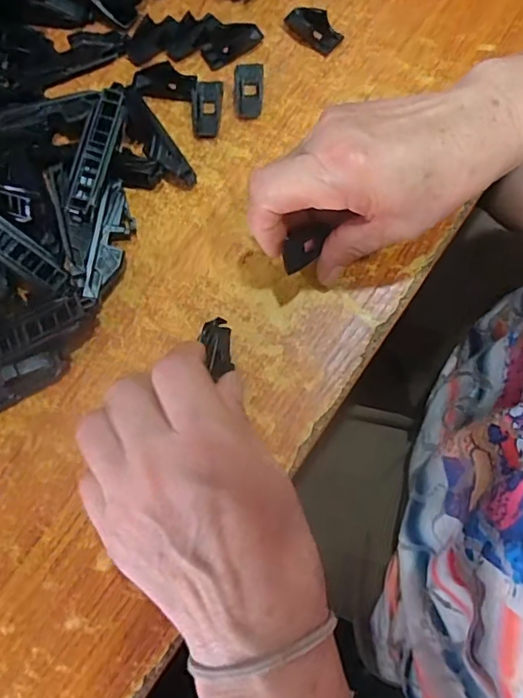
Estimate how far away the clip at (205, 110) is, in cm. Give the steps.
Edges: (208, 81), (204, 139)
True span ~ 3.8 cm
Span in the image = sqrt((208 - 204)**2 + (139 - 81)**2) = 58 px
Focal length ~ 530 px
Distance = focal length * true span / span in the image = 530 * 3.8 / 58 = 34.7 cm
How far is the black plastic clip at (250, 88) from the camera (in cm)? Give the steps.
Edges: (248, 63), (248, 120)
True span ~ 3.8 cm
Span in the image = 120 - 63 = 57 px
Distance = focal length * true span / span in the image = 530 * 3.8 / 57 = 35.3 cm
